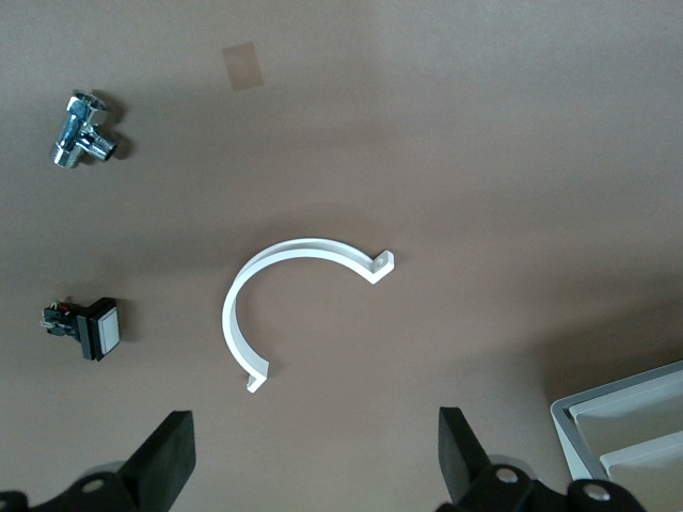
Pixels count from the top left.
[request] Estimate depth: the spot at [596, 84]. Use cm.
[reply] ~31.8 cm
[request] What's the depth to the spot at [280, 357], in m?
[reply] ~0.422 m
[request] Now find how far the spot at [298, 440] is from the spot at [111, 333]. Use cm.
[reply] ~23.5 cm
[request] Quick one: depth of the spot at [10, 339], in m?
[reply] ~0.398 m
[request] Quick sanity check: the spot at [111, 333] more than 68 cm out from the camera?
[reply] No
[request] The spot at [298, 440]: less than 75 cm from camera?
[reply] Yes
